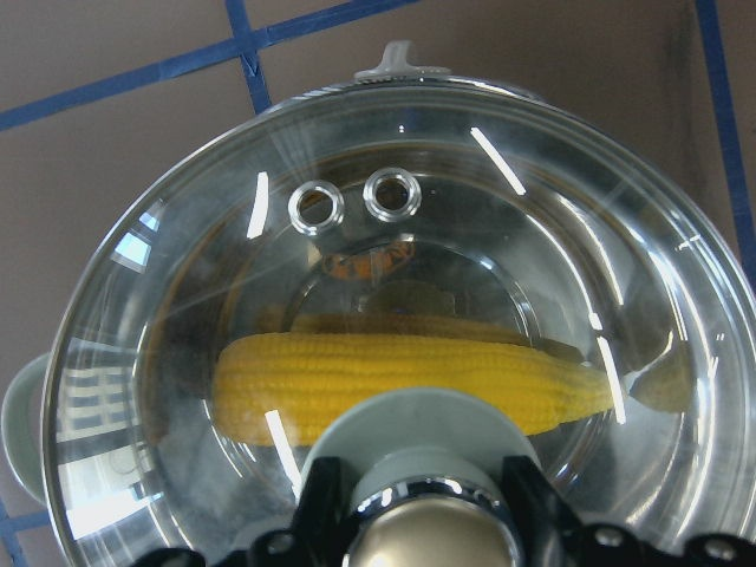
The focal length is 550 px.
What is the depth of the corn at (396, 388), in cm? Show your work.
True size: about 16.1 cm
Edges: (214, 388), (608, 388)
Size in pixels = 608 - 214 = 394 px
Depth = focal length * true size / size in pixels = 550 * 16.1 / 394 = 22.5 cm
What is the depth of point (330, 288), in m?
0.240
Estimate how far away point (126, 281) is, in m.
0.195
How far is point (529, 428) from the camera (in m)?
0.230
